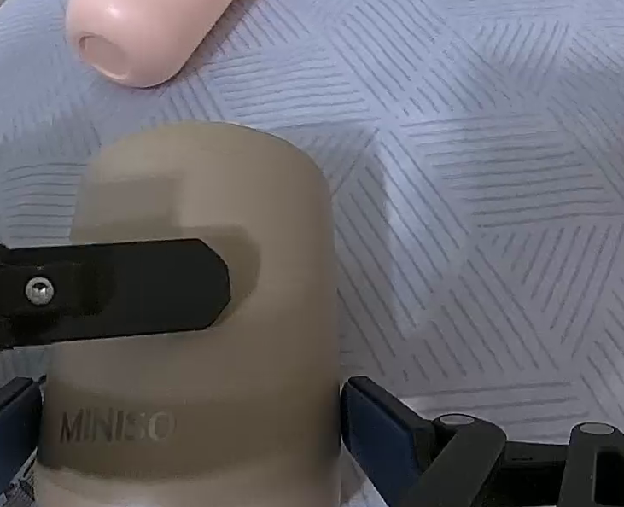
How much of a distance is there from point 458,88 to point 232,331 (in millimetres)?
167

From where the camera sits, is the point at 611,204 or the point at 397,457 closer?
the point at 397,457

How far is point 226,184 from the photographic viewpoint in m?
0.136

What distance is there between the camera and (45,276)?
10.6 centimetres

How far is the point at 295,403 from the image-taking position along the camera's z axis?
12.4 centimetres

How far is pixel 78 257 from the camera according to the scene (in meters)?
0.113

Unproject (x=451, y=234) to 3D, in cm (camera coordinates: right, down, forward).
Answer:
(4.8, -0.6, 21.5)

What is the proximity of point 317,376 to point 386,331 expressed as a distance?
7.5cm

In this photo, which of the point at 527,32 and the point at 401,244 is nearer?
the point at 401,244

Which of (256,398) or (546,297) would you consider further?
(546,297)

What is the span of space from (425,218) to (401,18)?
109mm

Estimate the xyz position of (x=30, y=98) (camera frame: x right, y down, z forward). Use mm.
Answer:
(-143, -81, 298)

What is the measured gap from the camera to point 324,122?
25.1 cm

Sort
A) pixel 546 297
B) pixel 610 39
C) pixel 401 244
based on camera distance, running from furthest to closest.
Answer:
pixel 610 39 > pixel 401 244 > pixel 546 297

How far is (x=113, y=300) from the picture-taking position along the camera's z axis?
11.6 centimetres

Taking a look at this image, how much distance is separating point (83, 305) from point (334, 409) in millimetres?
57

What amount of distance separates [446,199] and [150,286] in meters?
0.134

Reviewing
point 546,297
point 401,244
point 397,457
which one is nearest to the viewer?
point 397,457

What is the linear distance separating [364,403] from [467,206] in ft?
0.375

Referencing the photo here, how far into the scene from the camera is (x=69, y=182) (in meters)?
0.260

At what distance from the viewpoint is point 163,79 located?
0.273 m

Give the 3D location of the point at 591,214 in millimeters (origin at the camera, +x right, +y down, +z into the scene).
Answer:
(99, -13, 208)

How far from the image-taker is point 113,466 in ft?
0.365
